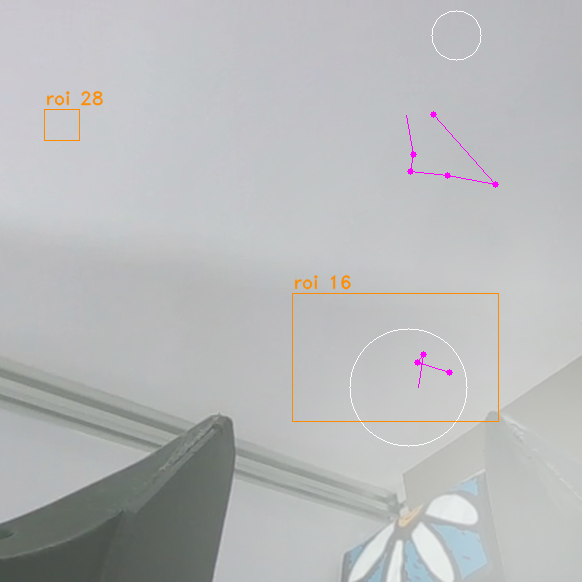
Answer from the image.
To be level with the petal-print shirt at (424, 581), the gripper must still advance 0.096 m.
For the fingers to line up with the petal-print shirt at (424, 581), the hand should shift 0.063 m to the right.
